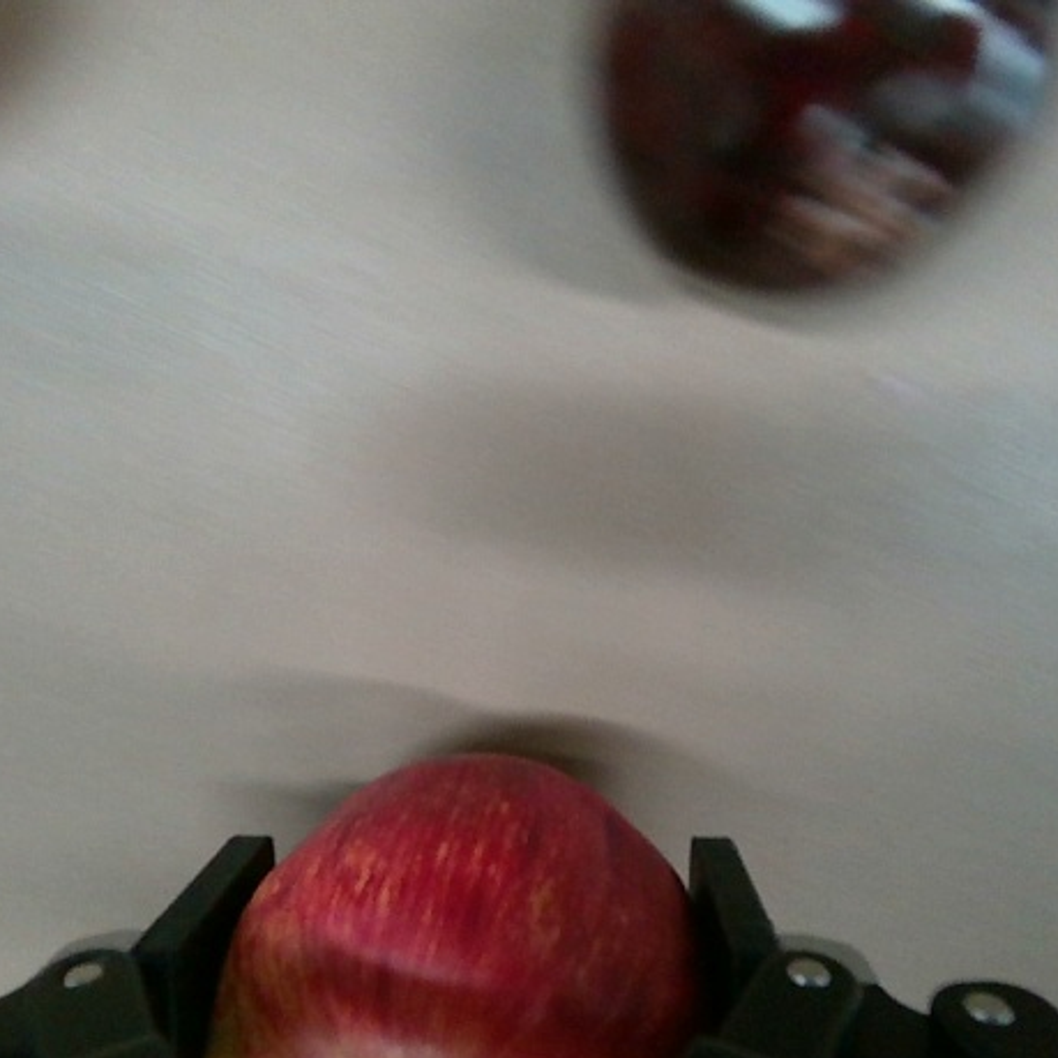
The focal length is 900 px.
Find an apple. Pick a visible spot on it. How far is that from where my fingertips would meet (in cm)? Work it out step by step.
Where the fingertips would meet: pixel (479, 900), depth ≈ 16.4 cm
Apple: pixel (473, 939), depth ≈ 10.3 cm
Forward = object depth - fingertip depth = 10.3 - 16.4 = -6.1 cm
Right of the fingertips ≈ 0.3 cm
Down from the fingertips ≈ -1.9 cm
Distance = √(forward² + right² + down²) = √((-6.1)² + 0.3² + (-1.9)²) = 6.4 cm
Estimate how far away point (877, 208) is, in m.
0.108
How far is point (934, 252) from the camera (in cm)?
15.3
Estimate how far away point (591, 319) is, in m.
0.157
